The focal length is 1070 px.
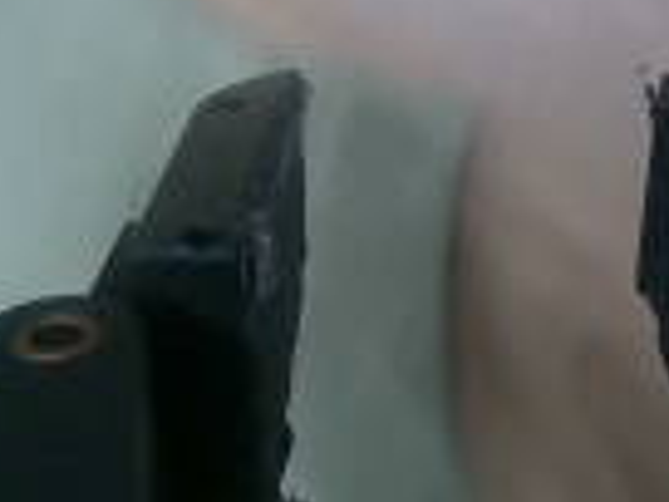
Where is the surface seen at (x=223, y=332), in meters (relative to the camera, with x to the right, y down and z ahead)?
(-0.008, 0.005, 0.076)

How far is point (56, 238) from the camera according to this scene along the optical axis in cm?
13.9

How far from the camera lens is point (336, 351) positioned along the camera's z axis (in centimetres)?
13.7

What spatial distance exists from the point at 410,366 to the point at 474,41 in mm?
44

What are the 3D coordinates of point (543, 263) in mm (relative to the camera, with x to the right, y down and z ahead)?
(27, 1, 137)

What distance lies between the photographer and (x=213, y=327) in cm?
7.6

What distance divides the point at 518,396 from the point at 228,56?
0.059 meters

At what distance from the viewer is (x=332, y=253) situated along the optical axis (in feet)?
0.456

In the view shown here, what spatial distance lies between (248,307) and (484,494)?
6.6 centimetres

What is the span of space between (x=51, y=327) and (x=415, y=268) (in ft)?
0.232

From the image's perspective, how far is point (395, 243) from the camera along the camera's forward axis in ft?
0.454

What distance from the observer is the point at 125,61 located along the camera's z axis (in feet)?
0.474

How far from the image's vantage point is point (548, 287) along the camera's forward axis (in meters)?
0.136

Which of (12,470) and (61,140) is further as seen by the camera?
(61,140)

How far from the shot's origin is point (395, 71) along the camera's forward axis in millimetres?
142

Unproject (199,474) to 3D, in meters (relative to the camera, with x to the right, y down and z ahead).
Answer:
(-0.010, 0.016, 0.079)

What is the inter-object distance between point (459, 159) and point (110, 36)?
5.1cm

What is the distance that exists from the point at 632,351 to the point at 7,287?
0.260 feet

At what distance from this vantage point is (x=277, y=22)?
5.69 inches
